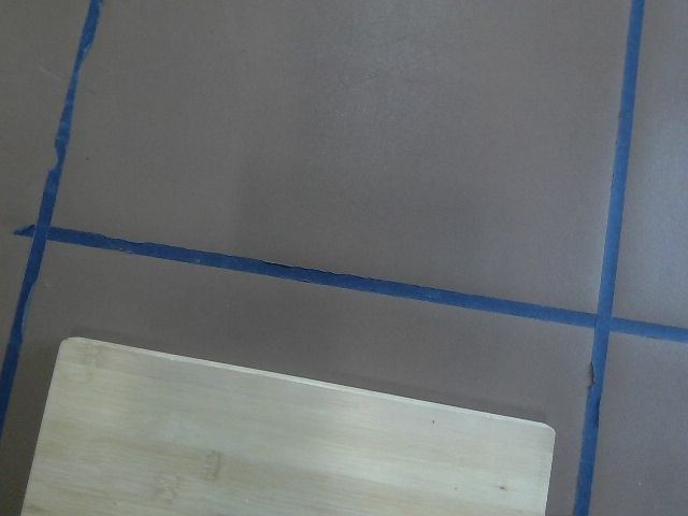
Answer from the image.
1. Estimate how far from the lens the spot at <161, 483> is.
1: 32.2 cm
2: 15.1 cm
1
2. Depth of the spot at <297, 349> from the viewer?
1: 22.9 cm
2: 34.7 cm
2
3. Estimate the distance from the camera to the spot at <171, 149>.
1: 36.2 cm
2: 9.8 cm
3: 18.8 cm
1
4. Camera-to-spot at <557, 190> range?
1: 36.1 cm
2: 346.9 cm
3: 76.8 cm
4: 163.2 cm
1
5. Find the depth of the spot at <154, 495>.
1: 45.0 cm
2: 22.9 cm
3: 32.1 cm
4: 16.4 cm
3
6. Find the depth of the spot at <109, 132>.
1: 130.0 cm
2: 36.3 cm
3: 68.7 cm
2
